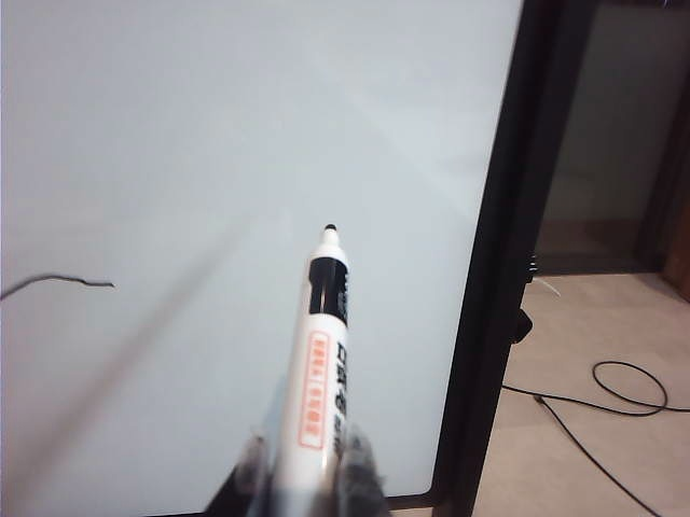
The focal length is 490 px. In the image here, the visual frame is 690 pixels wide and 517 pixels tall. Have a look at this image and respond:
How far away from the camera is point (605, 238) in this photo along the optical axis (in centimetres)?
246.2

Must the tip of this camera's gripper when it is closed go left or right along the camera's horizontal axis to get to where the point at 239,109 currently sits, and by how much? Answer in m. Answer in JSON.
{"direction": "left", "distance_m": 0.054}

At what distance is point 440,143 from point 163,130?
0.533 feet

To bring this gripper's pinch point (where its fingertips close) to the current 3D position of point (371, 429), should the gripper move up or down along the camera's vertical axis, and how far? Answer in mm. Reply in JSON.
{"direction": "down", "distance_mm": 100}

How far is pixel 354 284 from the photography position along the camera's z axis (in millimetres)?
336

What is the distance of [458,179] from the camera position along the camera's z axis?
0.31 meters

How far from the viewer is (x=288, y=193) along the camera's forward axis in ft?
0.99

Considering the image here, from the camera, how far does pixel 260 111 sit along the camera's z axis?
281mm

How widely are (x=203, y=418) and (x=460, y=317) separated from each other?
0.674 feet

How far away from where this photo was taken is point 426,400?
38.6 cm

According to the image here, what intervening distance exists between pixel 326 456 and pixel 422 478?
0.37 m

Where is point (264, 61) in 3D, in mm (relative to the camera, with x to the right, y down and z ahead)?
(-47, -107, 270)

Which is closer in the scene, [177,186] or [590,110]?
[177,186]

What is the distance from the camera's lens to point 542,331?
199.1cm

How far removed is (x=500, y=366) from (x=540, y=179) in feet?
0.47

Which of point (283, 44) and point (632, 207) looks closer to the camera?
point (283, 44)

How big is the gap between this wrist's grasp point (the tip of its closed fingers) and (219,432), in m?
0.31

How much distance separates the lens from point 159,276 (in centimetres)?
31.7

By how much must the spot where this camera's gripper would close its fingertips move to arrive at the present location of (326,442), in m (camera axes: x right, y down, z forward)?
(0.004, -0.001, -0.001)

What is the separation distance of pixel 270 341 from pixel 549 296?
2.16 metres

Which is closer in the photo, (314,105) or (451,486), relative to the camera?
(314,105)

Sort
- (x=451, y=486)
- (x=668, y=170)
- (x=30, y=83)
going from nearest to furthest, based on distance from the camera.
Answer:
1. (x=30, y=83)
2. (x=451, y=486)
3. (x=668, y=170)

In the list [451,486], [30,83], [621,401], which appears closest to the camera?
[30,83]

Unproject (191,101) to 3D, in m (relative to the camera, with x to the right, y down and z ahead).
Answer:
(-0.089, -0.087, 0.274)

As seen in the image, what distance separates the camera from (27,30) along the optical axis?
9.84 inches

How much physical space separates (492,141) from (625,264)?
8.485ft

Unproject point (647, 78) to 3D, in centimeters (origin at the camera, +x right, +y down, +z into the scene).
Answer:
(128.1, -77.4, 212.6)
